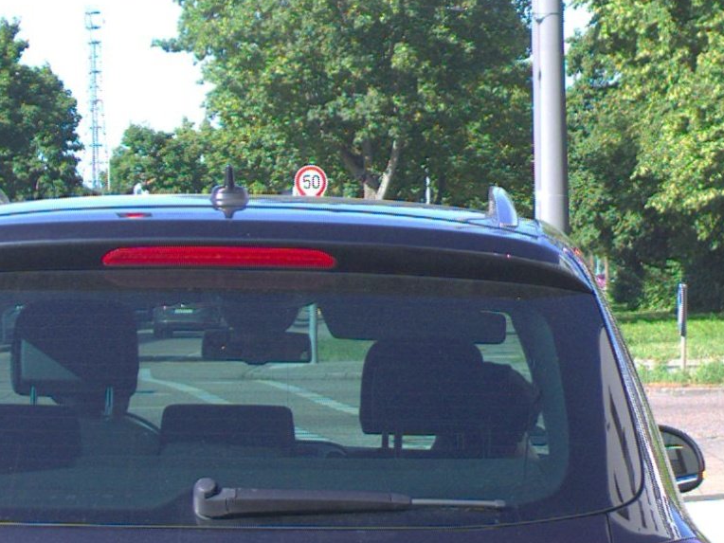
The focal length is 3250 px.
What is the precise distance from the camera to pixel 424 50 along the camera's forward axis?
2702 inches

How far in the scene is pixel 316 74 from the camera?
67148mm

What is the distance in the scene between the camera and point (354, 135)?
69087 mm

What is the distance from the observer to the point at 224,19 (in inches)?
2698

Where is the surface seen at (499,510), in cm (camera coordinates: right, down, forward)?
(20, 35, 472)

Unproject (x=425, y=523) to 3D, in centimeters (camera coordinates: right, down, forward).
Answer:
(9, 37, 474)

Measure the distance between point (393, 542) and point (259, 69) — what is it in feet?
208

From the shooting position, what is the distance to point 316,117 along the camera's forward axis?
7162 centimetres

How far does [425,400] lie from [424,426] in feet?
0.14

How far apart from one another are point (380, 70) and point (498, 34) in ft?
8.50

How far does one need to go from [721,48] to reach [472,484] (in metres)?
46.7

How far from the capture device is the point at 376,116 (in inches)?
2702

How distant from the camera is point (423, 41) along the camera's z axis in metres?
68.5

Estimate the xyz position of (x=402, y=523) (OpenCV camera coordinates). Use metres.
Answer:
(0.06, 0.36, 4.72)

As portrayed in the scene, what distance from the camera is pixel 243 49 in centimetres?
7134

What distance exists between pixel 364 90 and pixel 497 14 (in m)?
3.66

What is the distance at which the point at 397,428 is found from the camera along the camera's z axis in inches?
193
